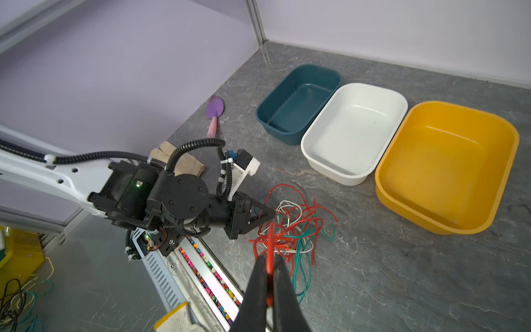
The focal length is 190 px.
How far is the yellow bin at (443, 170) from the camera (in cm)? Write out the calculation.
Actual size ≈ 24.8 cm
Opposite edges: (424, 227), (464, 106)
Apparent size = √((464 − 424)² + (227 − 106)²) = 127 px
Distance = focal length × actual size / apparent size = 190 × 24.8 / 127 = 37.1 cm
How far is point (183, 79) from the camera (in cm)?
70.4
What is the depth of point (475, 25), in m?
0.432
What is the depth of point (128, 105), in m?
0.612
